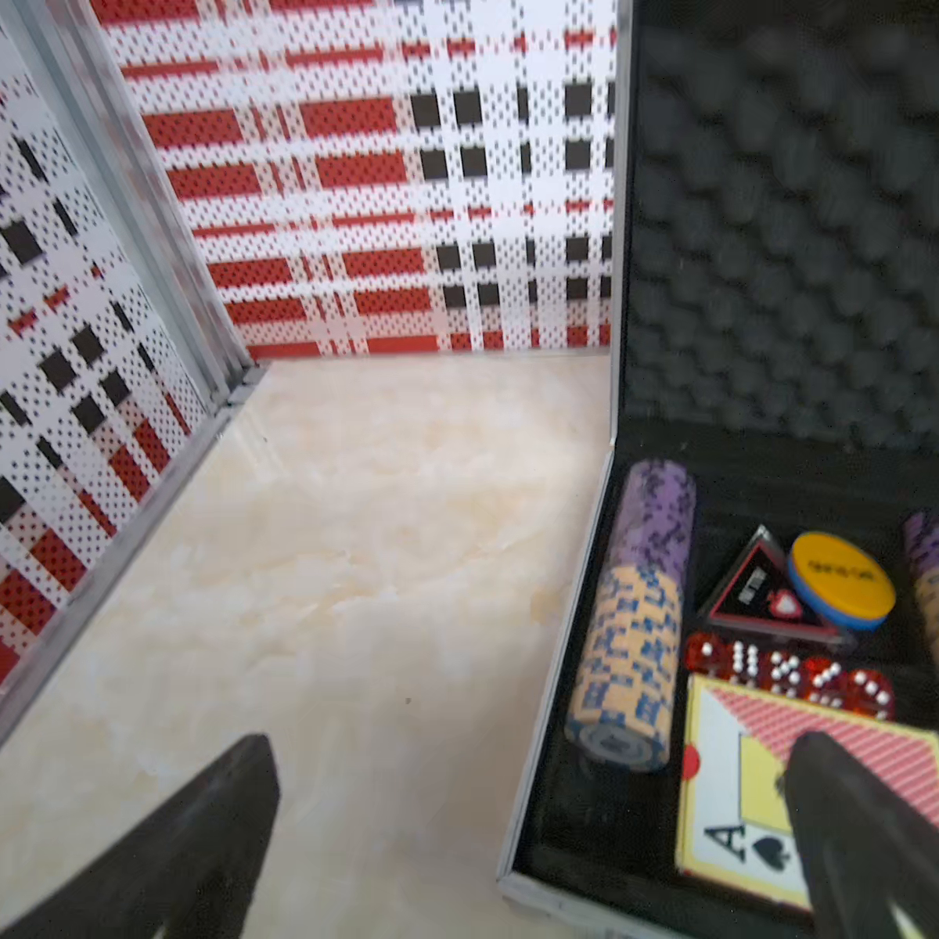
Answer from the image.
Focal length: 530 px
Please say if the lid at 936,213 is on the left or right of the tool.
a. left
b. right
b. right
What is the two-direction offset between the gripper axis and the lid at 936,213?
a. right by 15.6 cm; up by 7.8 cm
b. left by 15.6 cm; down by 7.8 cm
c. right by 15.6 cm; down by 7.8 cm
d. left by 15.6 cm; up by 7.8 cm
a. right by 15.6 cm; up by 7.8 cm
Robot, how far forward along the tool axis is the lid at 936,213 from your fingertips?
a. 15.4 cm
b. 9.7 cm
a. 15.4 cm
